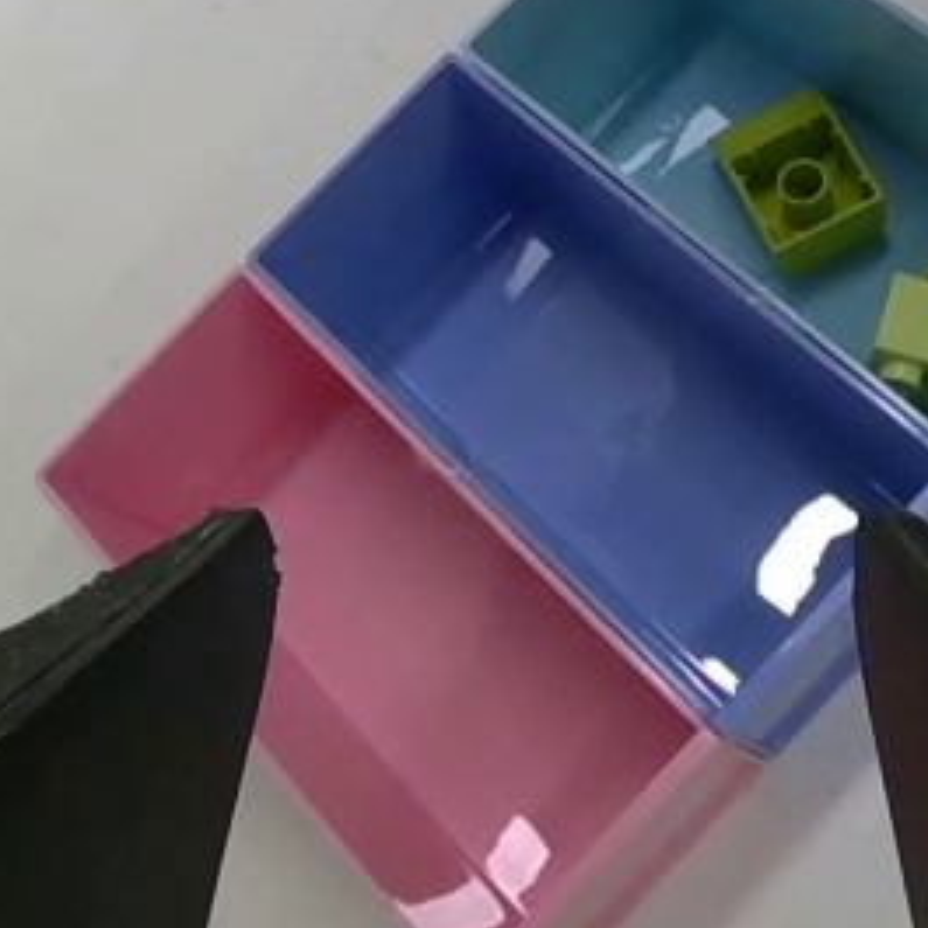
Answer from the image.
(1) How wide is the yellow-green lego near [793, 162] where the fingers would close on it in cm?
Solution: approx. 3.2 cm
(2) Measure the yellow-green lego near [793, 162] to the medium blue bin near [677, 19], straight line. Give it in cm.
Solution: approx. 6.2 cm
